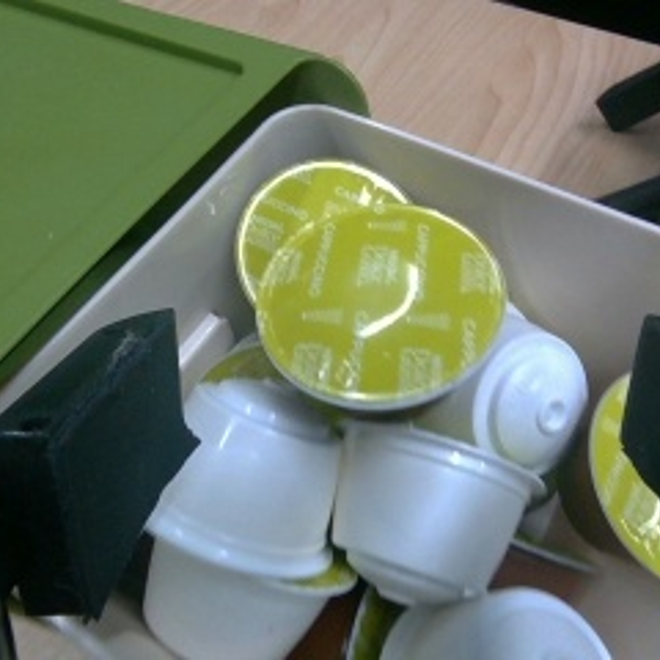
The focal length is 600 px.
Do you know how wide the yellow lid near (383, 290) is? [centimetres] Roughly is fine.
5 cm
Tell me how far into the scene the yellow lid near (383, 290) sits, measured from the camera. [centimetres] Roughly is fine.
13 cm
